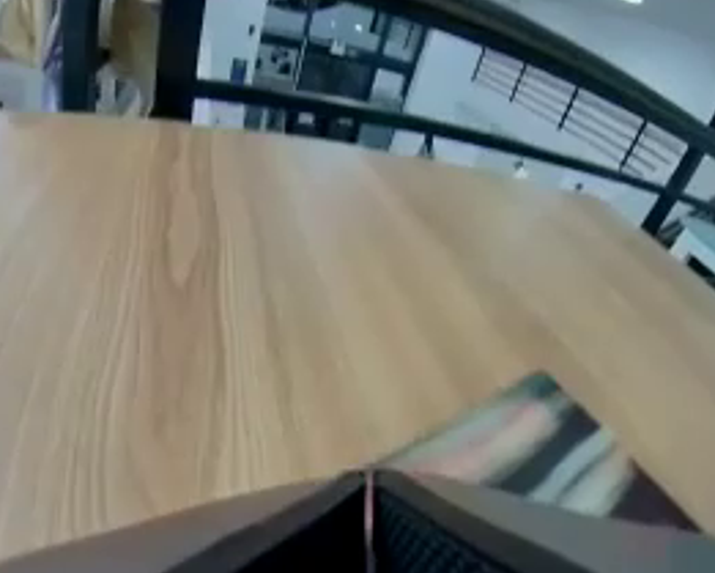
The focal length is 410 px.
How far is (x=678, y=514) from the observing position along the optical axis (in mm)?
220

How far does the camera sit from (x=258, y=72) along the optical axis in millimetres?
5670

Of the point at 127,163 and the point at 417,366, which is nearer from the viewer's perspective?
the point at 417,366

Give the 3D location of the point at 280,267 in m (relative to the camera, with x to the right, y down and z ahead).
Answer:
(-0.059, -0.015, 0.312)

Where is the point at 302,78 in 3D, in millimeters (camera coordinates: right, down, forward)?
(-844, -3197, 5849)

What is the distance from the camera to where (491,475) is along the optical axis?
216mm

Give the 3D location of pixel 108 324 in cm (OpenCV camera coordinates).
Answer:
(-14.7, 2.4, 22.2)

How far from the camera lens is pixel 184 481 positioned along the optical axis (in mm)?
171

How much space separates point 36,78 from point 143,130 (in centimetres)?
34.5

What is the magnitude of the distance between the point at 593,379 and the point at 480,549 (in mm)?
300

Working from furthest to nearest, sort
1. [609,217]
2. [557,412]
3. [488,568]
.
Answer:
1. [609,217]
2. [557,412]
3. [488,568]

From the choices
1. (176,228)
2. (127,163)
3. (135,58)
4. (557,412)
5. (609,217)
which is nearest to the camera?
(557,412)

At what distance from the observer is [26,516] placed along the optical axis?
0.432ft

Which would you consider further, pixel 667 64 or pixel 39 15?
pixel 667 64

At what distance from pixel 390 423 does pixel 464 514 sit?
0.490ft

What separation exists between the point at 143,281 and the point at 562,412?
0.997 ft

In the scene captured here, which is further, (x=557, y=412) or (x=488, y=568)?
(x=557, y=412)

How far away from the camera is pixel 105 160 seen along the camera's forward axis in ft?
1.182

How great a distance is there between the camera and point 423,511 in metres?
0.087

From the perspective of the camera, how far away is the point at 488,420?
0.816ft

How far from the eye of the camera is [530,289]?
0.397 meters

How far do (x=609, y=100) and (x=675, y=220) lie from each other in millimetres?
580

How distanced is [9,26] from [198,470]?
2.206 feet
